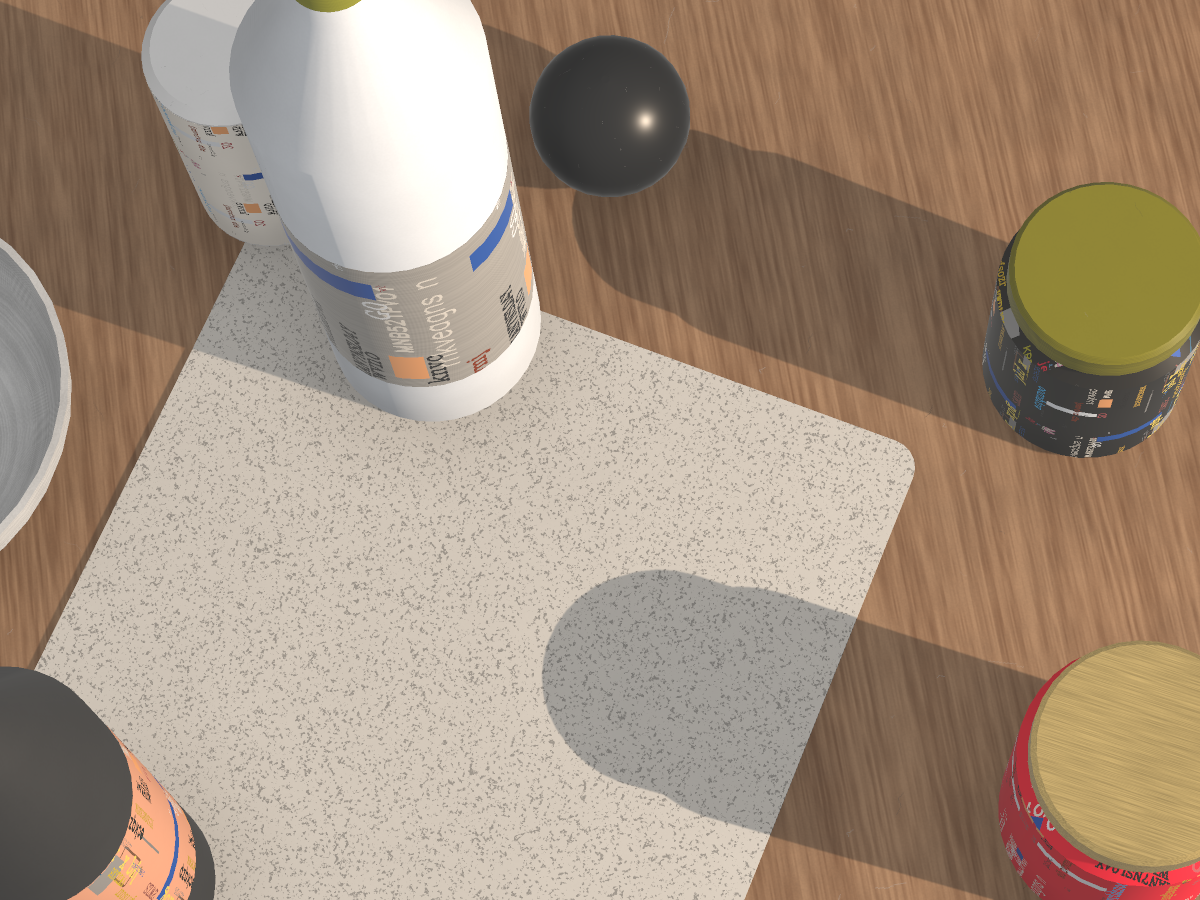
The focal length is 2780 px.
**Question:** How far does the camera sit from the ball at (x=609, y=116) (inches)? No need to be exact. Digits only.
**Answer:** 44

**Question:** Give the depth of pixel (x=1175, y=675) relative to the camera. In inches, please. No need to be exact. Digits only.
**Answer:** 39

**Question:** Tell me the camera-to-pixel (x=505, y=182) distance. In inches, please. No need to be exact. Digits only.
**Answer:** 40

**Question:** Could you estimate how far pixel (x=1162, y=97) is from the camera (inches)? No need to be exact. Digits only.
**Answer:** 46

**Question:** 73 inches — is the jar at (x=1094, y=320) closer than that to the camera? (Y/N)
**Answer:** Y.

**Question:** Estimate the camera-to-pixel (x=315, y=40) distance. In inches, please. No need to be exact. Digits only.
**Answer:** 35

